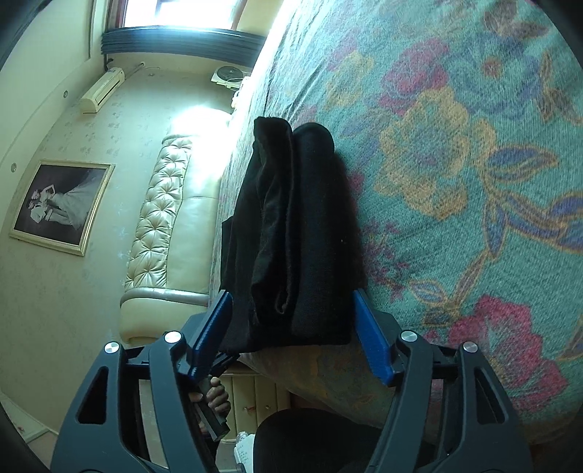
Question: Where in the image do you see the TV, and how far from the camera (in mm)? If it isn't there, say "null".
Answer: null

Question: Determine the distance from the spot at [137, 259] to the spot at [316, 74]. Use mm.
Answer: about 1405 millimeters

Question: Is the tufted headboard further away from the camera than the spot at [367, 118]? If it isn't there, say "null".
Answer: yes

